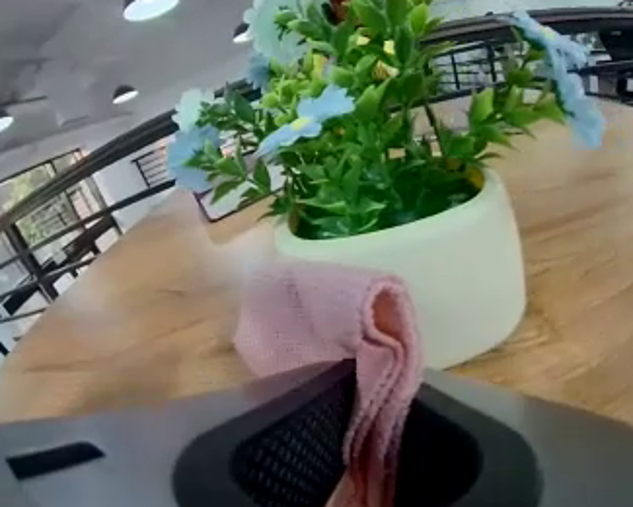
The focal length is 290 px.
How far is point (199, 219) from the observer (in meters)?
0.461

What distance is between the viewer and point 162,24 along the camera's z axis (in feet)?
13.870

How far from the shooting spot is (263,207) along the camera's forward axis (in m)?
0.402

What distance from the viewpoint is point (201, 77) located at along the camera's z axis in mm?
5403

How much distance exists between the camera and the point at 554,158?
0.837ft

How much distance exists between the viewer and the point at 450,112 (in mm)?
592

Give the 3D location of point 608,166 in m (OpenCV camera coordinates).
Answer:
(0.294, -0.083, 0.203)

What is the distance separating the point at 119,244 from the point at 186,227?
0.530 ft

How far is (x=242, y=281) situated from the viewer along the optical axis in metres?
0.262

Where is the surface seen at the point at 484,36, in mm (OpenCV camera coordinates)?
(484, -653, 653)

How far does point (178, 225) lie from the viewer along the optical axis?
1.559 feet

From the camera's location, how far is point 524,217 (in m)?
0.202

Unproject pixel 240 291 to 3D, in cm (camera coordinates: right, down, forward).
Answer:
(-6.4, 3.2, 25.2)
